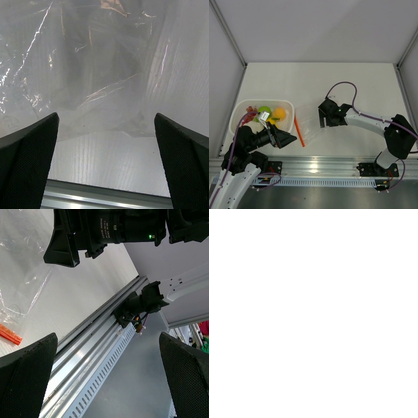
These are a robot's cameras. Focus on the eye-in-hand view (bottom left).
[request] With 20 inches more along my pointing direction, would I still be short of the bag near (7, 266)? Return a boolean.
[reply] False
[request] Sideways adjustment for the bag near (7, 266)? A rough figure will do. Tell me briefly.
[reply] Roughly 8 inches left for the bag near (7, 266).
